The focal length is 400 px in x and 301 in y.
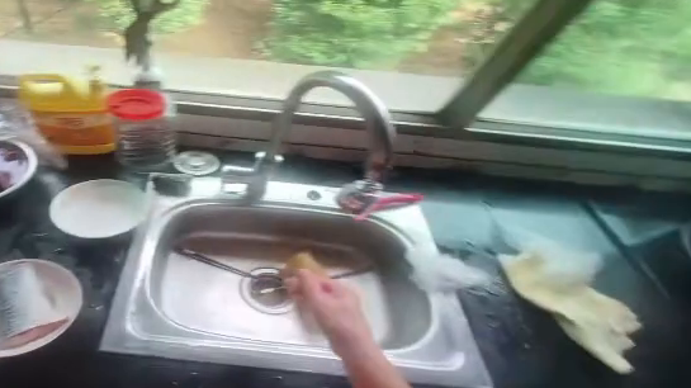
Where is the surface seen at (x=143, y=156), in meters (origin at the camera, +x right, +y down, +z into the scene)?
(-0.366, -0.094, 0.682)

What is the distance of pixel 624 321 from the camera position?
2.590ft

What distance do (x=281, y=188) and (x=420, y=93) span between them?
378 millimetres

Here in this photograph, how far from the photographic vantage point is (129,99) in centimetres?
56.9

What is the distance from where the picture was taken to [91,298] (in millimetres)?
503

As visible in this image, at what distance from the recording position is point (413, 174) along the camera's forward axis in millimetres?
952

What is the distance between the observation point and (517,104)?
893 mm

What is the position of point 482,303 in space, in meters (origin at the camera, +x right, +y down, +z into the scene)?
(0.192, 0.221, 0.741)

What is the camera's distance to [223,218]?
0.75 m

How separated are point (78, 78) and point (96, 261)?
1.307 ft

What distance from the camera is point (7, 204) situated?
0.55m

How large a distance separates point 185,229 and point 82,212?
228 mm

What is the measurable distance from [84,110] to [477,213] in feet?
2.44

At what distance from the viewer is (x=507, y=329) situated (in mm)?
750

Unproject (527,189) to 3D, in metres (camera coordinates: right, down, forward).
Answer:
(0.342, -0.014, 1.006)

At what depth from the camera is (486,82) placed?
76.2 cm
